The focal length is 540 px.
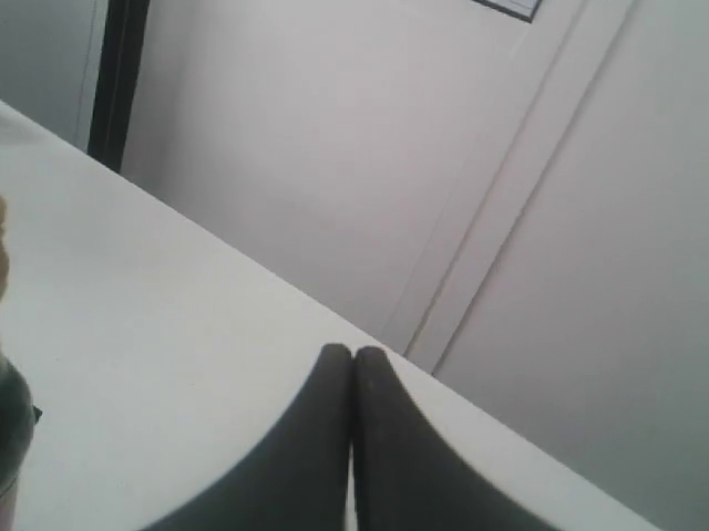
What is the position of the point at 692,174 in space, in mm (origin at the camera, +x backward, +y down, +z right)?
(-772, -94, 475)

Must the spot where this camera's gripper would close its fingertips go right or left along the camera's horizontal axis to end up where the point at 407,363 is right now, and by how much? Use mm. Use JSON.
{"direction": "right", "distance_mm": 60}

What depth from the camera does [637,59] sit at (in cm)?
78.1

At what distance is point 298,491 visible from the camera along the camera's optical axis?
0.214 ft

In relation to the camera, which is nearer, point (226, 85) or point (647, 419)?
point (647, 419)

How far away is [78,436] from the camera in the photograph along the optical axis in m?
0.384

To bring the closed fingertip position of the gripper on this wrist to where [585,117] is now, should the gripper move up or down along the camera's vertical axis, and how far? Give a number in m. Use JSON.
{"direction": "up", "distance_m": 0.219}

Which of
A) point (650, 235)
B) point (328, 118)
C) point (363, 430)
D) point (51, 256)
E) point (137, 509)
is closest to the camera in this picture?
point (363, 430)

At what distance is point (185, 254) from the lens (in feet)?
2.097

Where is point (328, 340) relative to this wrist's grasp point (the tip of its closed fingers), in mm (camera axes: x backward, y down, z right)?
(-467, 75, -26)

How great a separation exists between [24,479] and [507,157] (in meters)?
0.782

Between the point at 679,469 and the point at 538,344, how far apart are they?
27.0cm

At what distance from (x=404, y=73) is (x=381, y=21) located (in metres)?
0.097

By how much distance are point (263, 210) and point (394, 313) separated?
1.169 feet

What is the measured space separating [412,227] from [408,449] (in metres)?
0.943

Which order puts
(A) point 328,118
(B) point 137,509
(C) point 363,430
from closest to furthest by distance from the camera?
(C) point 363,430, (B) point 137,509, (A) point 328,118

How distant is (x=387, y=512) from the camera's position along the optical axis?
6.2 centimetres

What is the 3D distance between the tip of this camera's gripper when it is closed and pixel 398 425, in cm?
3.7

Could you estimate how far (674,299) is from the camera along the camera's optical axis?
806 mm

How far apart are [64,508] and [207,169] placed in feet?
3.099

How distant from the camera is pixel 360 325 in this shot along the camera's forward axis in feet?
3.686

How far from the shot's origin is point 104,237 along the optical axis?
0.614m

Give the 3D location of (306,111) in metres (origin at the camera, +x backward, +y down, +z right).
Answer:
(-1.059, -0.253, -0.092)

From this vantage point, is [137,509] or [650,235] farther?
[650,235]

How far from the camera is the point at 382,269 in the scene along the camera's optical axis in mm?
1065

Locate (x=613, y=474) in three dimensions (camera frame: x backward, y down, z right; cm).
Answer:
(-90.2, 38.1, 42.5)
